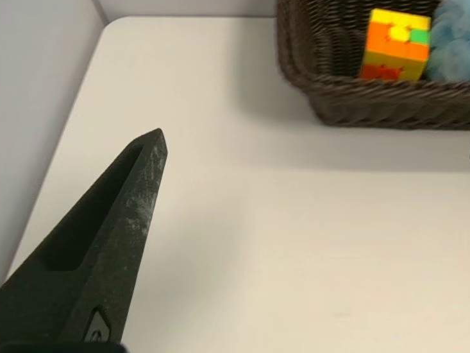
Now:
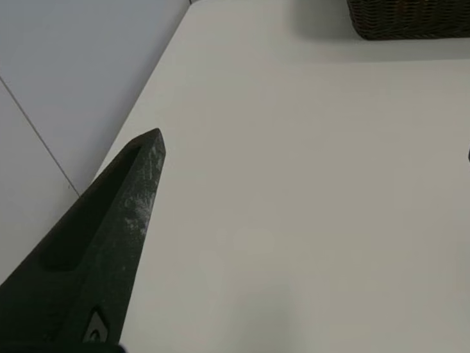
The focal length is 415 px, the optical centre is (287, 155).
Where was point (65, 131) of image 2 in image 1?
out of view
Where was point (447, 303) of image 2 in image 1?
out of view
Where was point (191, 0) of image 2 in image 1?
[105, 17]
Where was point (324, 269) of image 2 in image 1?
out of view
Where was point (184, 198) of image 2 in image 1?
out of view
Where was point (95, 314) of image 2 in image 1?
on the gripper
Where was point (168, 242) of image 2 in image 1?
out of view
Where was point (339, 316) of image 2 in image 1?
out of view
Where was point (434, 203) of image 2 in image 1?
out of view
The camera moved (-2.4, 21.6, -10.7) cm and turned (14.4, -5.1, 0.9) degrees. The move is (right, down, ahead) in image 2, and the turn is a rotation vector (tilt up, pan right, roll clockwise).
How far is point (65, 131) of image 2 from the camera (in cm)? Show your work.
Same point in image 1: out of view, so can't triangulate
Depth by eye ≈ 36.7 cm
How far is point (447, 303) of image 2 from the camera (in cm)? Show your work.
Same point in image 1: out of view, so can't triangulate
Depth by eye ≈ 26.3 cm
